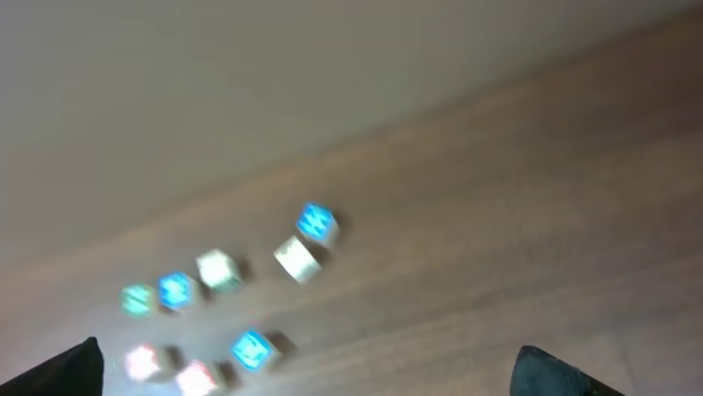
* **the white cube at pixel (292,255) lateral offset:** left: 18 millimeters
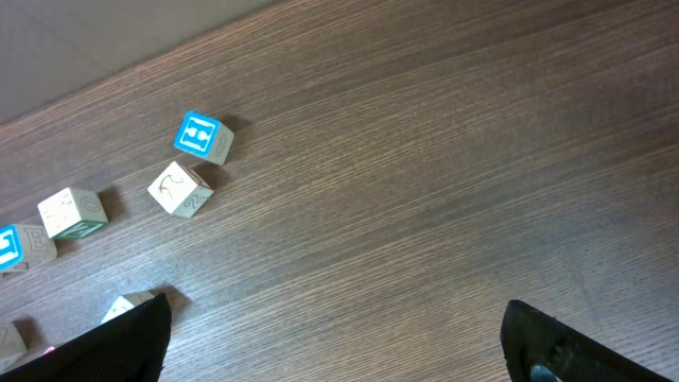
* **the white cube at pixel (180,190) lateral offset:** left: 119 millimeters
